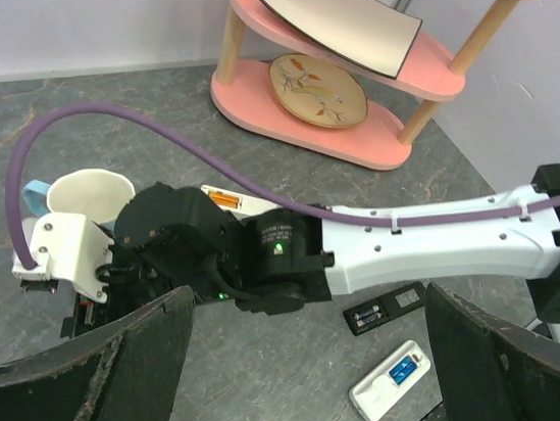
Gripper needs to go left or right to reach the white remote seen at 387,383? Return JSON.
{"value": "right"}
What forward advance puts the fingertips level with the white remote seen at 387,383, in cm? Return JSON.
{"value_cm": 11.1}
